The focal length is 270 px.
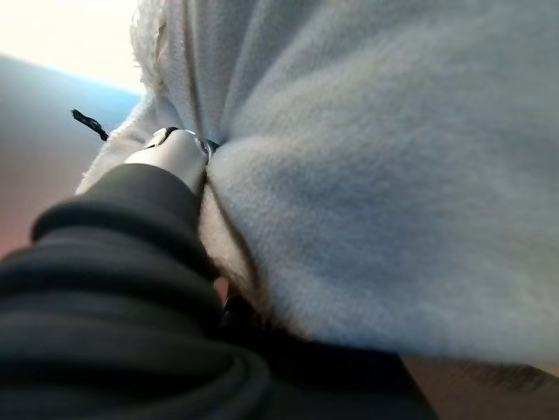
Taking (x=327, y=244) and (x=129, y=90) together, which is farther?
(x=129, y=90)

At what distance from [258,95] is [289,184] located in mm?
33

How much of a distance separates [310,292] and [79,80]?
951 mm

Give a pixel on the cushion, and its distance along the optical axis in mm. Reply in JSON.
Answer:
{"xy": [392, 175], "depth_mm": 56}

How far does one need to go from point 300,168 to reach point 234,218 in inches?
0.96

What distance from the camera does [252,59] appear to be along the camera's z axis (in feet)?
0.28

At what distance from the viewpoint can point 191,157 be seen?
0.09 m

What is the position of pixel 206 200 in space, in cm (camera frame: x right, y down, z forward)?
(-1.8, 0.2, 8.7)

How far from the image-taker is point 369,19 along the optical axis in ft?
0.19

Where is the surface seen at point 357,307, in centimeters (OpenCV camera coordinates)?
(2.2, 2.6, 6.2)

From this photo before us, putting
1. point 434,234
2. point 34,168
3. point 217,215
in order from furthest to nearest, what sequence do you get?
point 34,168
point 217,215
point 434,234

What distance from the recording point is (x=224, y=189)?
80 mm

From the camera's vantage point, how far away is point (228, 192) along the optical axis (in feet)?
0.26

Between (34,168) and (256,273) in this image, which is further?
(34,168)

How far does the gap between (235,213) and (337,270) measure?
31mm

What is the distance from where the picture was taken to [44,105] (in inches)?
30.37

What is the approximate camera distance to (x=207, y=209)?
0.09 meters

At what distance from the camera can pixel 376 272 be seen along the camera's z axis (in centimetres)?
6.0
